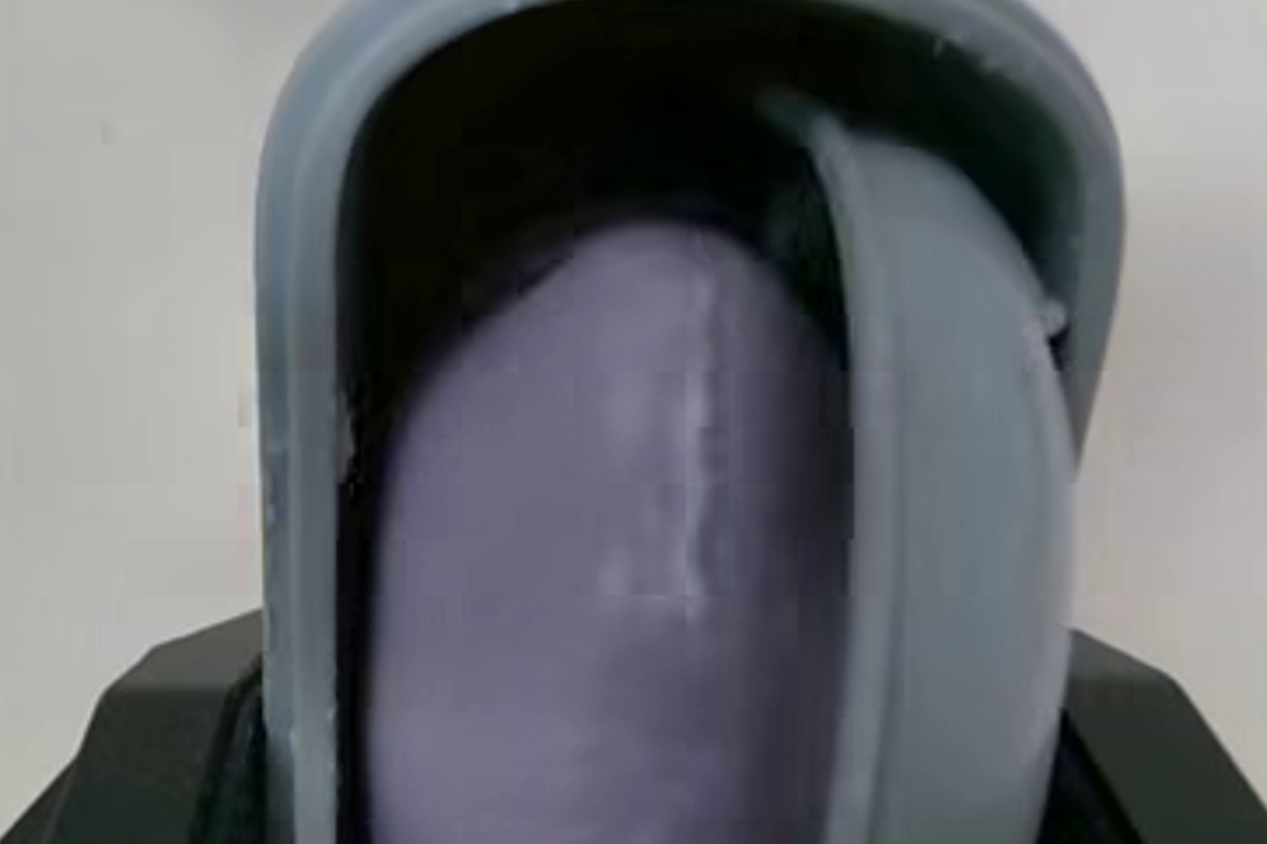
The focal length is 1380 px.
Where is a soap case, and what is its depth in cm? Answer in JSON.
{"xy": [673, 544], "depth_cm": 5.6}
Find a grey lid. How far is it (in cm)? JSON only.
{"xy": [936, 625], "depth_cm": 5.7}
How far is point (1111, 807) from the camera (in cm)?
6.4
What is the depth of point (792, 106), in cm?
6.1
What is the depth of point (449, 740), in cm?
6.3
